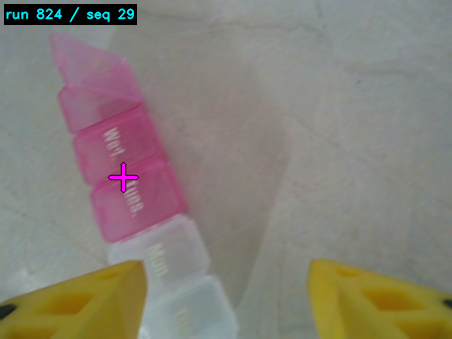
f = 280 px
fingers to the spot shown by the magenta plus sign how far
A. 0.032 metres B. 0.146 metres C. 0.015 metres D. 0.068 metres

D.

